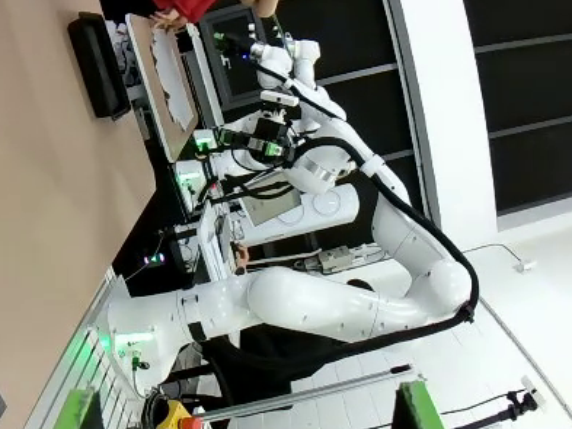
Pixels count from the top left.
Question: Estimate depth: pixel [450, 393]. Give it in centimetres. No need to be exact. Write numbers in words.
Answer: three hundred forty centimetres

Question: Estimate depth: pixel [19, 310]. Give it in centimetres. No need to be exact. Write numbers in words.
Answer: forty-three centimetres

Question: Estimate depth: the black rectangular tray at [96, 66]. Give it in centimetres. No need to be exact. Write numbers in words.
Answer: seventy-eight centimetres

Question: Estimate depth: pixel [233, 15]. Give it in centimetres. No need to be exact. Write numbers in words.
Answer: four hundred sixty-three centimetres

Question: Estimate depth: pixel [463, 89]. Give it in centimetres. No need to be exact. Write numbers in words.
Answer: four hundred eighty-one centimetres

Question: Estimate depth: pixel [428, 10]. Give it in centimetres. No need to be exact. Write numbers in words.
Answer: four hundred fifty-three centimetres

Question: Any idea how far the black rectangular tray at [96, 66] is from pixel [463, 89]? Give it in centimetres. No need to be exact. Write numbers in words.
Answer: four hundred sixty-one centimetres

Question: What depth does the camera see pixel [226, 262] at? Give it in centimetres. No need to be exact. Write numbers in words.
Answer: two hundred fifty centimetres

